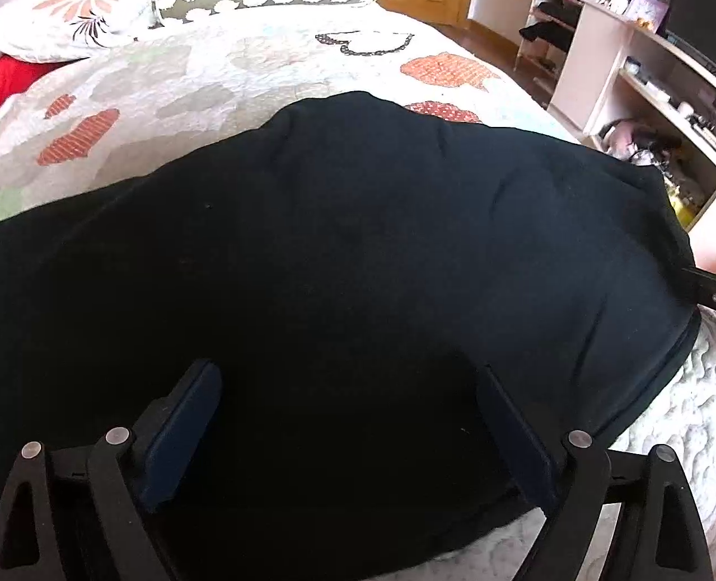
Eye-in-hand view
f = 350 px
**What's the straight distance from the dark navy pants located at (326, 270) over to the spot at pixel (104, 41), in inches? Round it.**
24 inches.

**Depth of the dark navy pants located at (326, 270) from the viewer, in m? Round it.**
0.13 meters.

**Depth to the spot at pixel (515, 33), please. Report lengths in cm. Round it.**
182 centimeters.

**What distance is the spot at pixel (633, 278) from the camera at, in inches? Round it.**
6 inches.

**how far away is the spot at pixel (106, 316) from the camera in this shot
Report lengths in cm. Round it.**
10 centimeters.

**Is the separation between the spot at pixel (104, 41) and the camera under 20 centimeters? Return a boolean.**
False

